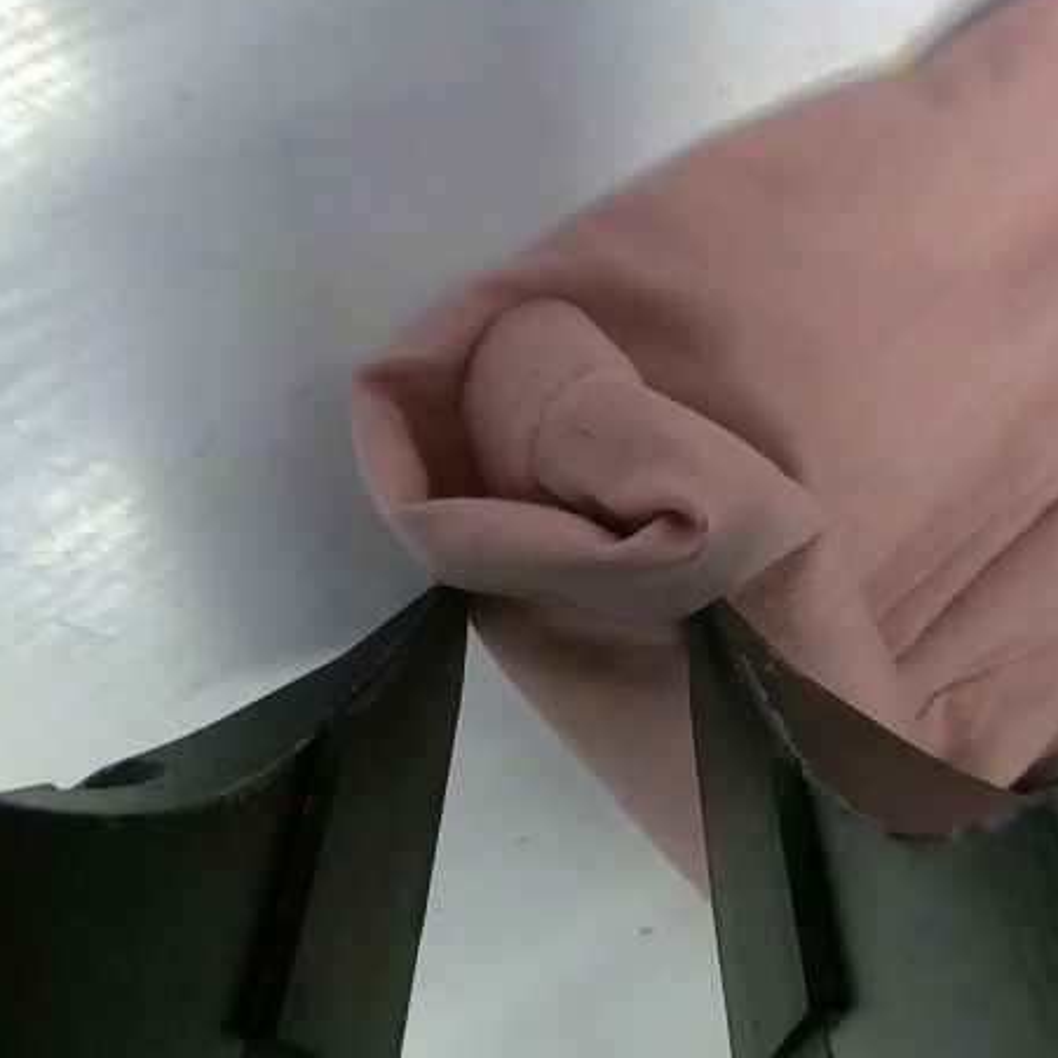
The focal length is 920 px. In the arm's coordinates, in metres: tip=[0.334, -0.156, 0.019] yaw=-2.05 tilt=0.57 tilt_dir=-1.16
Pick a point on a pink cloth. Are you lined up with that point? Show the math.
Pink cloth: at (960, 371)
Going straight down, the gripper lands at: (574, 610)
Error right in the picture ≈ 0.074 m
Error up in the picture ≈ 0.032 m
Picture right, in the arm's axes = (cos(yaw), sin(yaw)) = (cos(-2.05), sin(-2.05)) = (-0.461, -0.887)
Picture up, in the arm's axes = (-sin(yaw), cos(yaw)) = (0.887, -0.461)
Move = error right × picture right + error up × picture up = 0.074 × (-0.461, -0.887) + 0.032 × (0.887, -0.461) = (-0.006, -0.080) m
Goal = tip + move = (0.334, -0.156) + (-0.006, -0.080) = (0.328, -0.236) m
Distance to move = √((-0.006)² + (-0.080)²) = 0.080 m
Lined up (within 0.02 m)? 0.080 ≥ 0.02, so no
